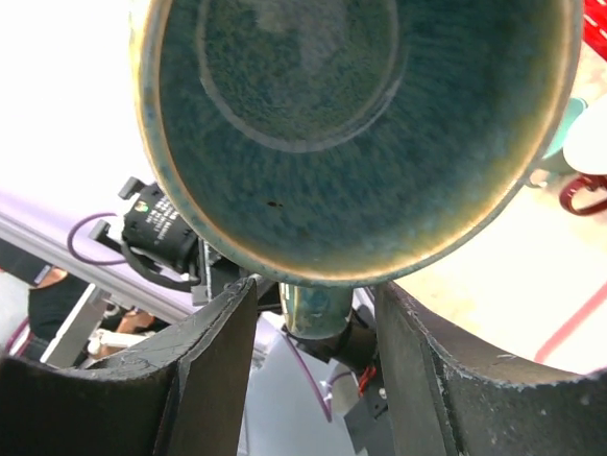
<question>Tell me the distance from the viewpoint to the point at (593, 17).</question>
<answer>15.0 inches.</answer>
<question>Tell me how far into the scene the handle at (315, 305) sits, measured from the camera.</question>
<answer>5.2 inches.</answer>
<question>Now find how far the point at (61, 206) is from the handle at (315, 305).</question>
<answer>30.6 inches.</answer>
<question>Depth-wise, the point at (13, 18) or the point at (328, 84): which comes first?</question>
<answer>The point at (328, 84).</answer>
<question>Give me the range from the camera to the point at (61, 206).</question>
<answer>30.1 inches.</answer>
